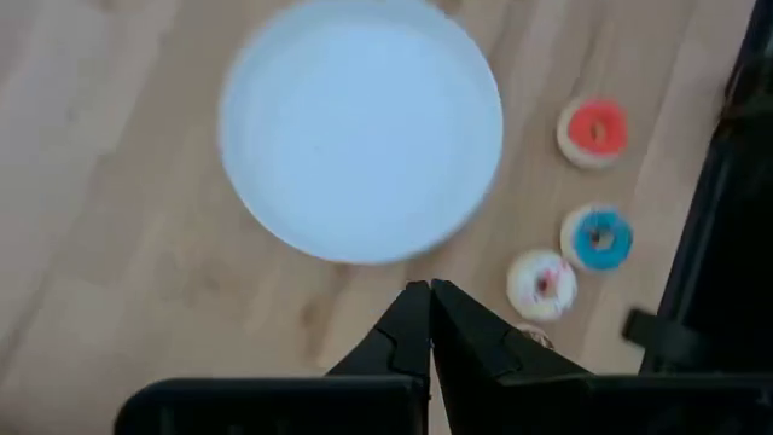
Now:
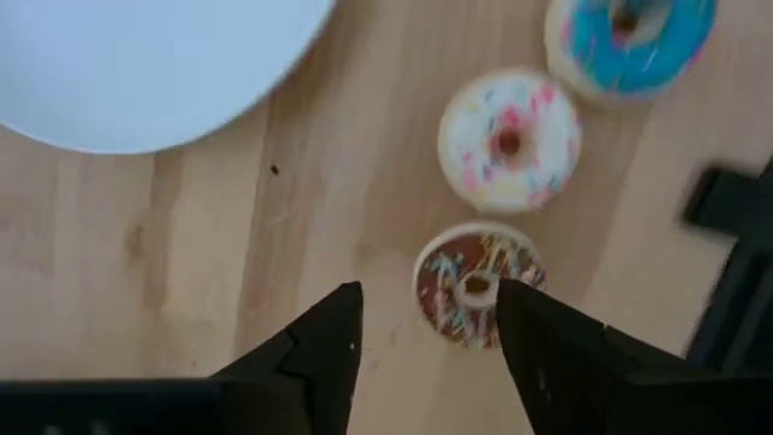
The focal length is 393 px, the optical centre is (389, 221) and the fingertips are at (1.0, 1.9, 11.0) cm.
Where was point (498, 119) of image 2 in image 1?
[541, 273]
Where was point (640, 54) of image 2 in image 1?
[603, 253]
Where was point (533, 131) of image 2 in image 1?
[556, 281]
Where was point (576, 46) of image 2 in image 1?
[575, 245]
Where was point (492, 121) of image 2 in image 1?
[538, 274]
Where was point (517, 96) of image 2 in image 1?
[551, 264]
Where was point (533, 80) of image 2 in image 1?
[557, 257]
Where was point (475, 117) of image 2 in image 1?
[530, 271]
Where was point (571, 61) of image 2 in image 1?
[573, 251]
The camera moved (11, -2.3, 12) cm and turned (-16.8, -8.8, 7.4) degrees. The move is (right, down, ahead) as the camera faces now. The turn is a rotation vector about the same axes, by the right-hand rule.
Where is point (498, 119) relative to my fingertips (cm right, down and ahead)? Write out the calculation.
Match in image 1: (541, 273)
Lens distortion: small
Without the rotation = (541, 273) rotated by (16.8, 8.8, -7.4) degrees = (616, 130)
Shift in x = 616 - 498 = 118 px
Pixels from centre = 616 - 389 = 227 px
Depth = (focal length * move right - pixels from centre * move ahead) / shift = (393 * 11 - 227 * 12) / 118 = (4323 - 2724) / 118 = 1599 / 118 = 13.6 cm
Right of the camera = (x - centre x) * depth / focal length = (498 - 389) * 13.6 / 393 = 3.8 cm
Down from the camera = (y - centre y) * depth / focal length = (119 - 221) * 13.6 / 393 = -3.5 cm
From the fingertips = (right, down, depth) - fingertips = (3.8, -3.5, 13.6) - (1.0, 1.9, 11.0) = (2.8, -5.4, 2.6) cm
If I closed now, would that point be between the fingertips? no
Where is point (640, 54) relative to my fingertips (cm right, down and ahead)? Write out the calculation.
Match in image 1: (603, 253)
Lens distortion: small
Without the rotation = (603, 253) rotated by (16.8, 8.8, -7.4) degrees = (693, 97)
Shift in x = 693 - 640 = 53 px
Pixels from centre = 693 - 389 = 304 px
Depth = (focal length * move right - pixels from centre * move ahead) / shift = (393 * 11 - 304 * 12) / 53 = (4323 - 3648) / 53 = 675 / 53 = 12.7 cm
Right of the camera ≈ 8.3 cm
Down from the camera ≈ -5.4 cm
From the fingertips = (right, down, depth) - fingertips = (8.3, -5.4, 12.7) - (1.0, 1.9, 11.0) = (7.3, -7.3, 1.7) cm
If I closed now, would that point be between the fingertips? no
